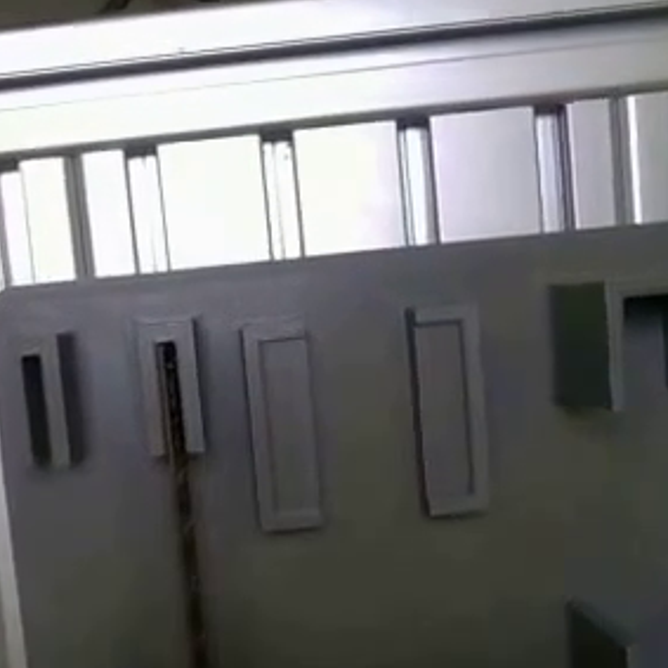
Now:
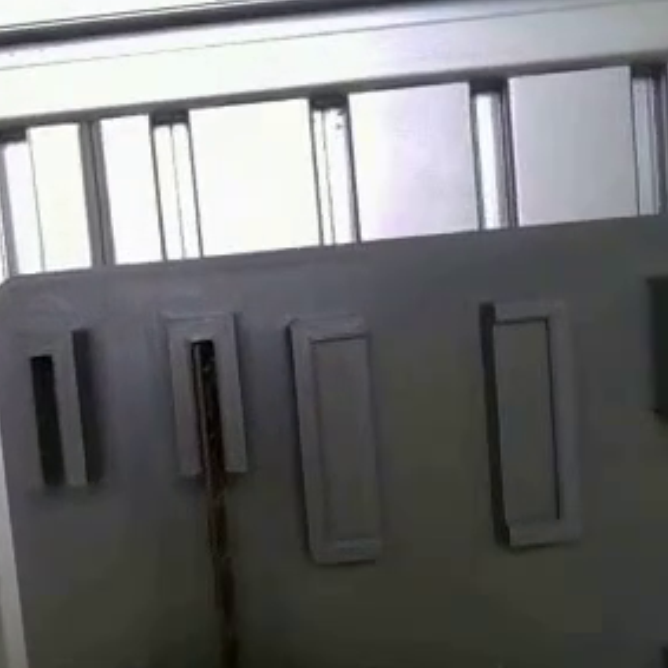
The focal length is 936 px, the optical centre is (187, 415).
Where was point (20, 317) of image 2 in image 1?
[13, 322]
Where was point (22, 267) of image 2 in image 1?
[15, 279]
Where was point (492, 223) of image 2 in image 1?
[418, 238]
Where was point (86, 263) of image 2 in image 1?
[70, 275]
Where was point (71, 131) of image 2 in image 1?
[57, 162]
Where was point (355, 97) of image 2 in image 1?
[299, 133]
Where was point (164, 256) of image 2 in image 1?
[137, 269]
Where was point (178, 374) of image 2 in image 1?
[146, 370]
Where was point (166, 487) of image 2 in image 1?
[138, 467]
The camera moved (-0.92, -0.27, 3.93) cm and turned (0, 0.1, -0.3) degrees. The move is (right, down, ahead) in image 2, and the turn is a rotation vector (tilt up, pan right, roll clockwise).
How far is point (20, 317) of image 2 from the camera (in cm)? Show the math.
Same point in image 1: (13, 322)
Lens distortion: small
Without the rotation = (13, 322) rotated by (0, -0.1, 0.3) degrees = (12, 321)
Disparity in x = 12 - 20 = -8 px, too small to triangulate
Depth ≈ 22.4 cm
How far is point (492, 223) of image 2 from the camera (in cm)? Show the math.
Same point in image 1: (418, 238)
Lens distortion: small
Without the rotation = (418, 238) rotated by (0, -0.1, 0.3) degrees = (417, 239)
Disparity in x = 417 - 492 = -75 px
Pixels from centre = 417 - 187 = 230 px
Depth = (focal length × move right - pixels from centre × move ahead) / disparity = (936 × (-0.92) - 230 × 3.93) / (-75) = (-861.12 - 903.9) / (-75) = -1765.02 / (-75) = 23.5 cm
